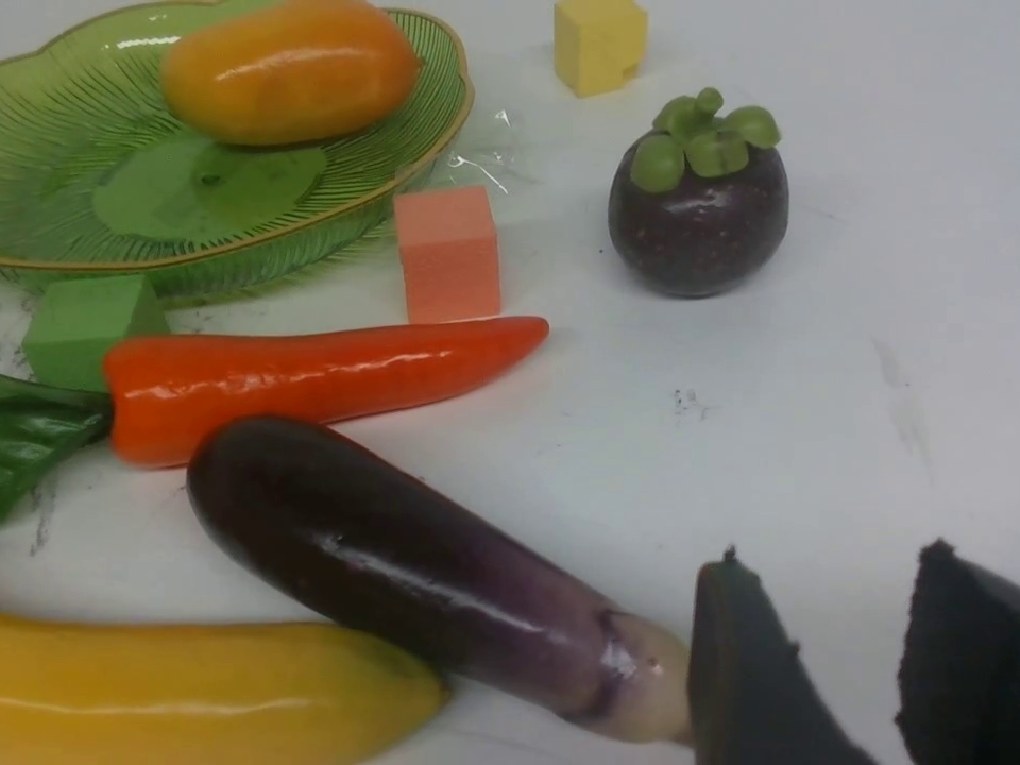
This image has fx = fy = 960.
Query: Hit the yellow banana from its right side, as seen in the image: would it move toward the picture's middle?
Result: No
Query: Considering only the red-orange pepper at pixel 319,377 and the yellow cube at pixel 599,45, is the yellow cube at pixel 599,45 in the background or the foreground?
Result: The background
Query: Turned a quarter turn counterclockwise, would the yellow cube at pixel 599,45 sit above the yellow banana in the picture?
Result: Yes
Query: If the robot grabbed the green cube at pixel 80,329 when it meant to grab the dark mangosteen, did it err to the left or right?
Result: Left
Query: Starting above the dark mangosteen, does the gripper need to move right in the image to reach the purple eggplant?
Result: No
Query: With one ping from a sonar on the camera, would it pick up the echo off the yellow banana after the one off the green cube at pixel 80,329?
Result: No
